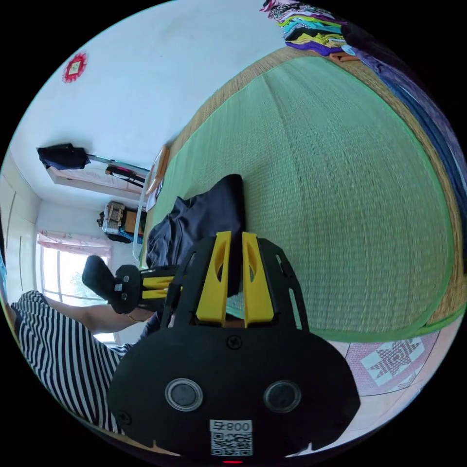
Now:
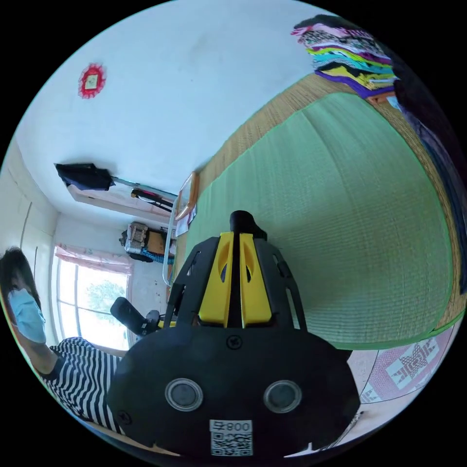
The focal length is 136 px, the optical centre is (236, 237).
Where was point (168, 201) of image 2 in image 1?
[141, 177]
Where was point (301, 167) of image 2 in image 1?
[248, 122]
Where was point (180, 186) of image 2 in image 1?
[153, 161]
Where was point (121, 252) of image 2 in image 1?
[100, 234]
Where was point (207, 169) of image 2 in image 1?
[176, 141]
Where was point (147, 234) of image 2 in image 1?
[124, 213]
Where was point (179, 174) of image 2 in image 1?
[151, 148]
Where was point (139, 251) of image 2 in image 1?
[117, 231]
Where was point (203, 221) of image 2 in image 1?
[167, 192]
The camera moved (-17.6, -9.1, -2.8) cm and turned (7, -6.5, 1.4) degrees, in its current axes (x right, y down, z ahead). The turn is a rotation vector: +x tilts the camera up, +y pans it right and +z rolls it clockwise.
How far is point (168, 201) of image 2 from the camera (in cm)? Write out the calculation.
Same point in image 1: (141, 177)
Lens distortion: too large to triangulate
Estimated depth ~ 191.4 cm
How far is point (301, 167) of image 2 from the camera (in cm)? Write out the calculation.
Same point in image 1: (248, 122)
Lens distortion: too large to triangulate
Estimated depth ~ 46.0 cm
